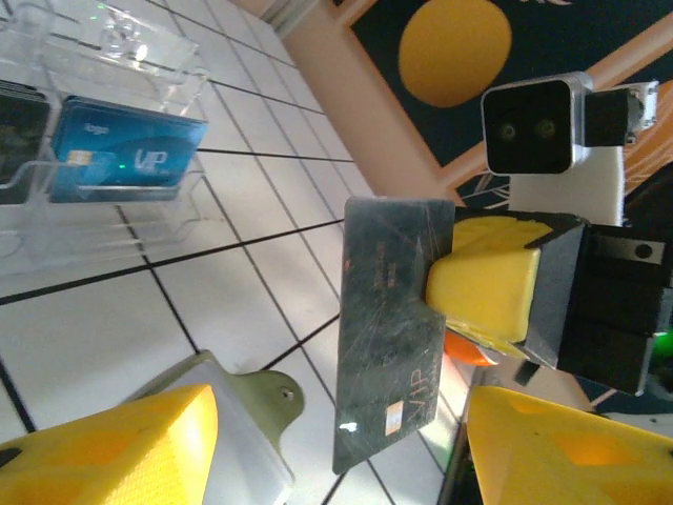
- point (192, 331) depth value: 28 cm
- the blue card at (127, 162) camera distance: 24 cm
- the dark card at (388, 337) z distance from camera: 13 cm
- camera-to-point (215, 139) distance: 41 cm
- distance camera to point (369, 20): 73 cm
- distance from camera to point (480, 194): 70 cm
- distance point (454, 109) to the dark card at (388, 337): 65 cm
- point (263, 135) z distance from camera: 50 cm
